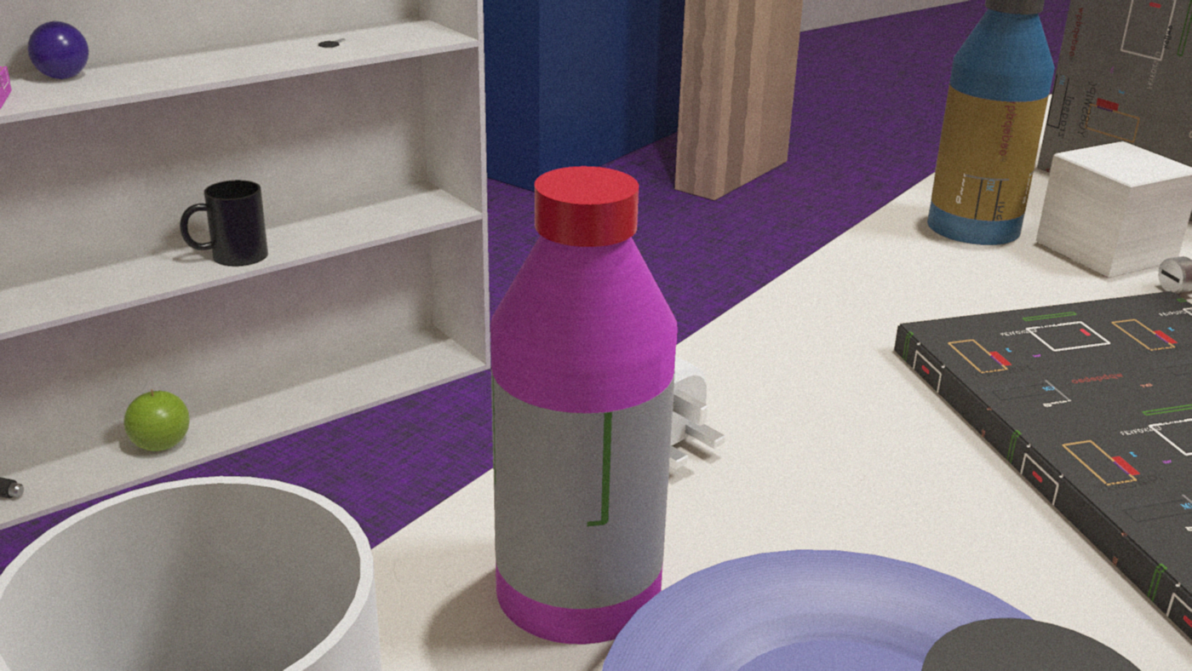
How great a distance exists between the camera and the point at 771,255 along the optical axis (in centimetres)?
230.2

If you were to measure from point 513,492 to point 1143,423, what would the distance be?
0.277m

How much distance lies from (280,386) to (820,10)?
8.472ft

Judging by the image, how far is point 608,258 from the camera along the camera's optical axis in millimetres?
349

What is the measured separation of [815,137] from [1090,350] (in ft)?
7.969

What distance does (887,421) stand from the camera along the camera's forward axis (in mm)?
522

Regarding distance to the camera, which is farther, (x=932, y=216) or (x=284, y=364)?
(x=284, y=364)

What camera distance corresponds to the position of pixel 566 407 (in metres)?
0.354

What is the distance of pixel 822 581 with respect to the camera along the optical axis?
408 millimetres

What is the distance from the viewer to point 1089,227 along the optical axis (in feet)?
2.165

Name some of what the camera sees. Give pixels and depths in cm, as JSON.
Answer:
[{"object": "cube", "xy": [1115, 208], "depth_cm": 64.2}]

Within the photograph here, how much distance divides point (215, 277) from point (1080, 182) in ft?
3.855

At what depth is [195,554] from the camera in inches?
13.41

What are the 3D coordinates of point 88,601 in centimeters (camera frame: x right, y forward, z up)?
(-13.6, 32.5, -7.1)

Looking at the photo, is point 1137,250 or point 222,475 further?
point 222,475

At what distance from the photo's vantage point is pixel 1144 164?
65.9 centimetres

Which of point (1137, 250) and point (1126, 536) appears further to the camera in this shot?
point (1137, 250)

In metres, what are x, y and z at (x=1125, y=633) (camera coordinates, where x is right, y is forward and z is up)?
(0.177, 0.407, -0.100)
